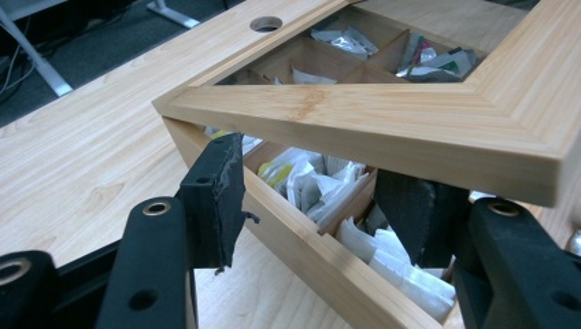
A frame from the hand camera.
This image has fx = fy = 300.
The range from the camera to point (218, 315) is 20.4 cm.
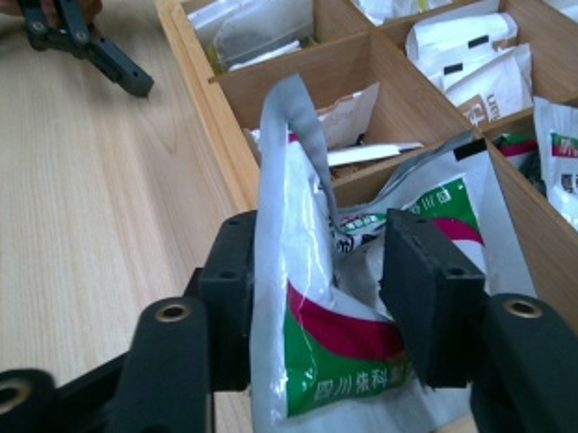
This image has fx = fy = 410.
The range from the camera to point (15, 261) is 21.1 cm.
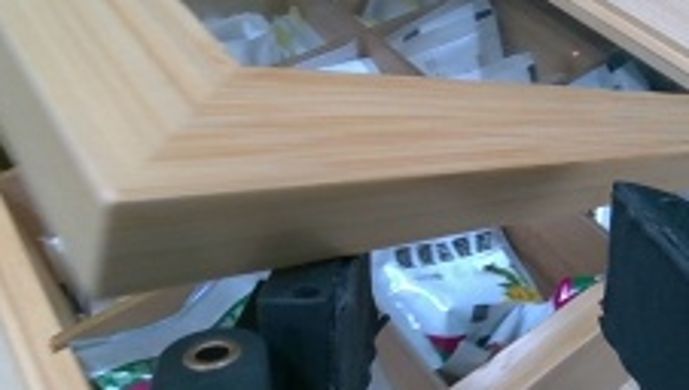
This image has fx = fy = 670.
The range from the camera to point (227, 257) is 7.7 cm.
